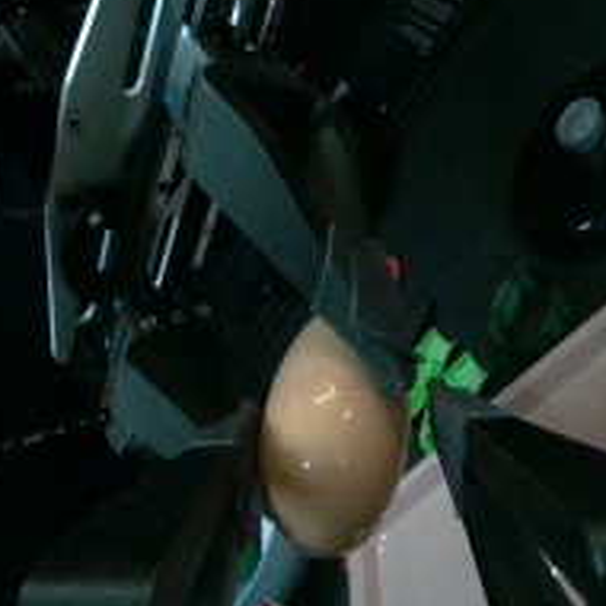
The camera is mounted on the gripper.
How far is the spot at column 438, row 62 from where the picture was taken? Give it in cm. 49.8 centimetres.
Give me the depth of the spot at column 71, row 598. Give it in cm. 7.1 centimetres.
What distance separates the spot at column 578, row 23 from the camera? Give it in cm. 37.2 centimetres.
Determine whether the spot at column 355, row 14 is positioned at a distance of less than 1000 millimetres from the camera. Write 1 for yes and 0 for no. 1
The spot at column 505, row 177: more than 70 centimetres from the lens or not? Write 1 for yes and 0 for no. 0
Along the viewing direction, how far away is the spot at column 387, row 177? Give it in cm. 49.5 centimetres.
